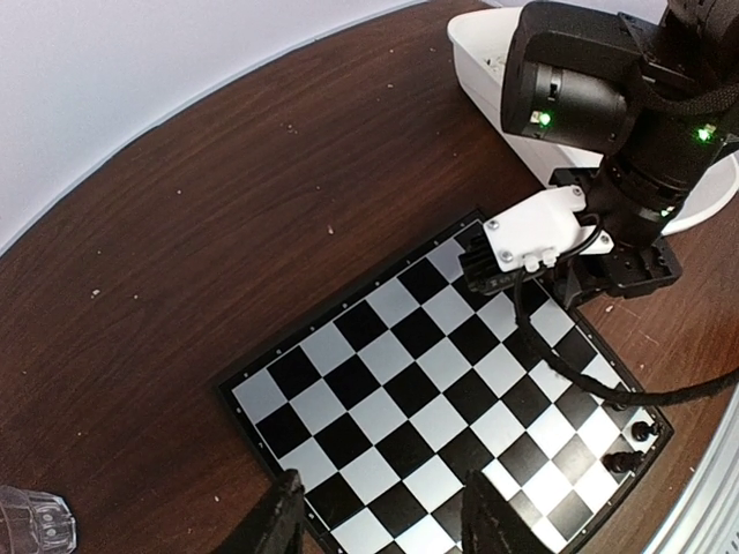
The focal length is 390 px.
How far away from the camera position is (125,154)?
39.8cm

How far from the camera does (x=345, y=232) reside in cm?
35.1

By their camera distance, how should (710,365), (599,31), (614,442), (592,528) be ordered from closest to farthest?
(599,31) → (592,528) → (614,442) → (710,365)

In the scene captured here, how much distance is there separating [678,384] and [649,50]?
31.3cm

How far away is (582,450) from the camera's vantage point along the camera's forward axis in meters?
0.258

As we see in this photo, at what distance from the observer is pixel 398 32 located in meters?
0.498

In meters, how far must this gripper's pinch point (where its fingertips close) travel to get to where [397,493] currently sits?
0.181

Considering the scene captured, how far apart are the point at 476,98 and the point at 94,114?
471mm

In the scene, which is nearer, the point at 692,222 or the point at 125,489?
the point at 125,489

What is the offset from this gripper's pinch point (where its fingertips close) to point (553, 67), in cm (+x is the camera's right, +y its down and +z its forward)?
(7.4, -14.9, 4.6)

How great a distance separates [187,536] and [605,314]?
1.349 ft

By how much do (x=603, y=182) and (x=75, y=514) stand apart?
490mm

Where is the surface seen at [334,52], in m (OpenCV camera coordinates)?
(-0.063, -0.329, 0.472)

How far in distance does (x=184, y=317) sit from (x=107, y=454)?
0.478 feet

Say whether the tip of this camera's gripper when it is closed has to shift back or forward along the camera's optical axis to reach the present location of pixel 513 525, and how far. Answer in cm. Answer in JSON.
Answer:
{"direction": "back", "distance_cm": 2.8}

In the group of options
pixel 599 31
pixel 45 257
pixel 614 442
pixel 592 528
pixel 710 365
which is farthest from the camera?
pixel 45 257

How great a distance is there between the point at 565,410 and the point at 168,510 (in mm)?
329

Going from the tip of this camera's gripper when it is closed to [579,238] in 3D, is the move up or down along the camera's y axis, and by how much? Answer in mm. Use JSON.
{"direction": "up", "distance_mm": 83}

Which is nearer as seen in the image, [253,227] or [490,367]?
[490,367]

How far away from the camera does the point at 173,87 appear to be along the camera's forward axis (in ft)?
1.383

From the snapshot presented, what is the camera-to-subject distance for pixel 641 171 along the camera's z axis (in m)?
0.169

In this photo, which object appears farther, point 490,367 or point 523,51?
point 490,367

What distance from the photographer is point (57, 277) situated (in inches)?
12.97

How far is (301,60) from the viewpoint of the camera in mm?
465

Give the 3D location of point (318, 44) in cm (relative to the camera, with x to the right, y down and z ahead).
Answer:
(-8.9, -35.2, 48.2)

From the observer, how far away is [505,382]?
0.281 meters

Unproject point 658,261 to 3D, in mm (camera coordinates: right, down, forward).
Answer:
(182, -18, 208)
